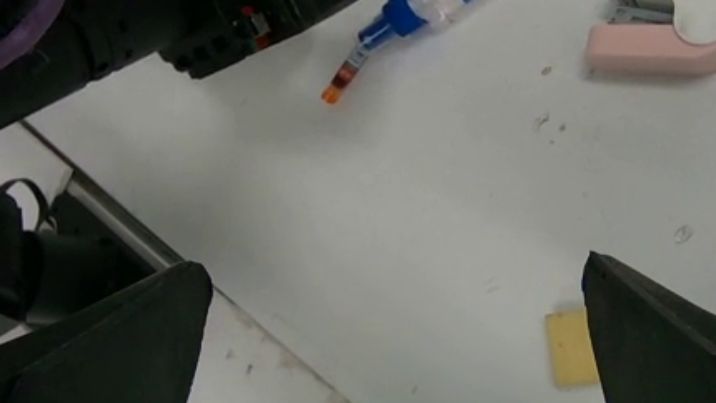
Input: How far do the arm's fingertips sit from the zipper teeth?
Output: No zipper teeth in view, so I can't say.
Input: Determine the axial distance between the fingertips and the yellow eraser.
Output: 5.3 cm
